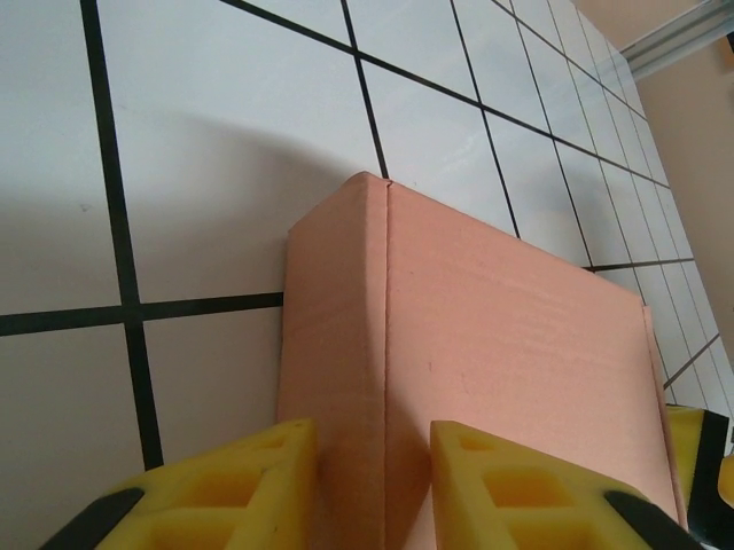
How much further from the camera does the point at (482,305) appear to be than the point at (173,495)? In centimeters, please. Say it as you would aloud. six centimetres
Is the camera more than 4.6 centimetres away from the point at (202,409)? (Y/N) Y
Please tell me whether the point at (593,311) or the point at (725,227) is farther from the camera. the point at (725,227)
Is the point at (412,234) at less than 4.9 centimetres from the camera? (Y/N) N
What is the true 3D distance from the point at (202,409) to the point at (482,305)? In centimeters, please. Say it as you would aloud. seven centimetres
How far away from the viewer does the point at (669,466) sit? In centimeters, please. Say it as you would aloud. seventeen centimetres
